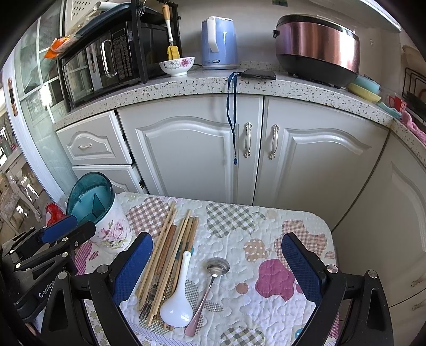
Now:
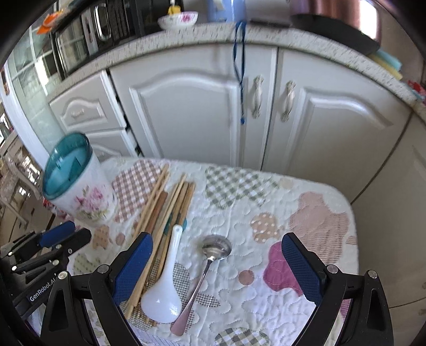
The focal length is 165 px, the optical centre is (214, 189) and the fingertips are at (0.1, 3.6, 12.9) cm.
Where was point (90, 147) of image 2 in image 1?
[112, 188]
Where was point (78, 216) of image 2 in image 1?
[102, 244]
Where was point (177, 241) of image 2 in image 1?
[187, 263]
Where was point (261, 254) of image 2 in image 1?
[252, 270]
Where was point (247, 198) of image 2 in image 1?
[240, 228]
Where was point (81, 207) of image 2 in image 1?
[106, 237]
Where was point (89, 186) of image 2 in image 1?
[114, 220]
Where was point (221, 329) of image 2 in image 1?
[225, 329]
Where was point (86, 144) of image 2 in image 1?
[109, 185]
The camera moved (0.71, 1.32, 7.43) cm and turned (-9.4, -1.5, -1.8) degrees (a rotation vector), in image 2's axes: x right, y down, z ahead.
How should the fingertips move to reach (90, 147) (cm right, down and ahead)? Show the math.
In image 1: (112, 188)
Lens distortion: too large to triangulate
Depth by eye ≈ 19.3 cm
Right of the camera ≈ -19.2 cm
Down from the camera ≈ -6.5 cm
Offset = (right, down, depth) − fingertips = (-19.2, -6.5, 19.3) − (0.1, 3.6, 12.9) = (-19.3, -10.1, 6.4) cm
Would the fingertips close on that exact spot? no
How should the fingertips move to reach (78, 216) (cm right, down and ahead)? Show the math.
In image 1: (102, 244)
Lens distortion: too large to triangulate
Depth by eye ≈ 20.1 cm
Right of the camera ≈ -22.6 cm
Down from the camera ≈ 4.5 cm
Offset = (right, down, depth) − fingertips = (-22.6, 4.5, 20.1) − (0.1, 3.6, 12.9) = (-22.7, 0.9, 7.2) cm
Would the fingertips close on that exact spot? no
